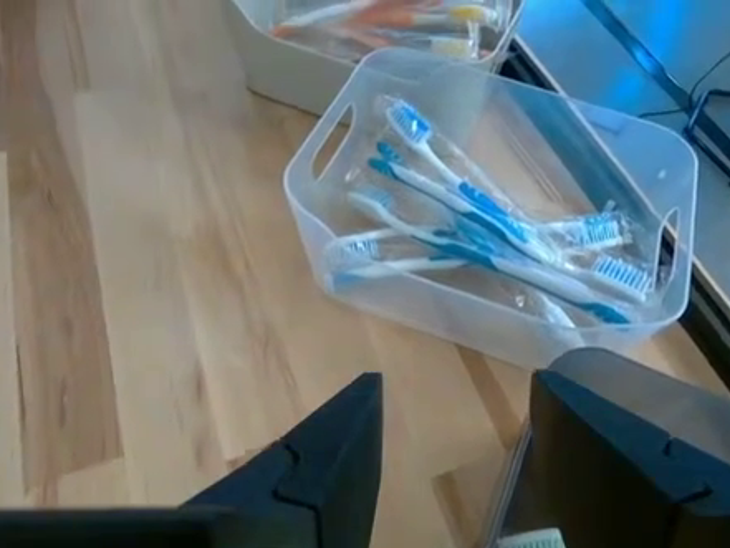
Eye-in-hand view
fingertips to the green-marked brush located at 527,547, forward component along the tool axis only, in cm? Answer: 8
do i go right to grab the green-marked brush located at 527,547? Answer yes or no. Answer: Yes.
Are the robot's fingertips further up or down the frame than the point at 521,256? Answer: Down.
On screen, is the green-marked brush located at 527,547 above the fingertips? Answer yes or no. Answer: No.
